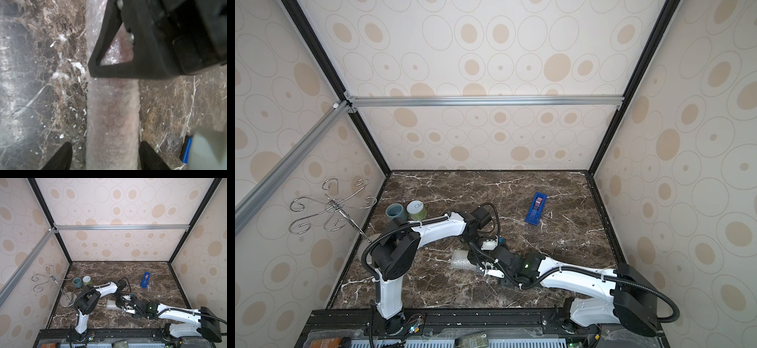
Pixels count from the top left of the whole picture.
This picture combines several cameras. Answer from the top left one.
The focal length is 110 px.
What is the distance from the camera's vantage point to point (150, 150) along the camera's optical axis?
0.266 ft

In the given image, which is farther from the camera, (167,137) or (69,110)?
(167,137)

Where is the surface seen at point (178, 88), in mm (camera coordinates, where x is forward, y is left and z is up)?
(244, -141, -8)

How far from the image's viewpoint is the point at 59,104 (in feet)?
0.437

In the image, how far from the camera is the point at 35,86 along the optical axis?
118 mm

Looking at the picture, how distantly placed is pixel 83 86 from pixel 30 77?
0.206 feet

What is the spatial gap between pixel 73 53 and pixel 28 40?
0.048 m

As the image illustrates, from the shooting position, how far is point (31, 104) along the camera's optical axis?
118mm

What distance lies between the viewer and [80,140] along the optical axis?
15.2cm

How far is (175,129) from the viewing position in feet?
0.842

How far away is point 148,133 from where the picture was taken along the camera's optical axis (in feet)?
0.710

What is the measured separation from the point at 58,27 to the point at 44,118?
0.345 ft

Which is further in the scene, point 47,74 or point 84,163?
point 84,163

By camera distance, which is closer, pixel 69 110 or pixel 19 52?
pixel 19 52

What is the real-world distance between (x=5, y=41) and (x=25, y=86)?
0.150 feet

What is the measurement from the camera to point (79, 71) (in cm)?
14.0

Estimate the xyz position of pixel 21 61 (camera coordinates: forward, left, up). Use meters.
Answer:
(0.110, 0.101, 0.024)
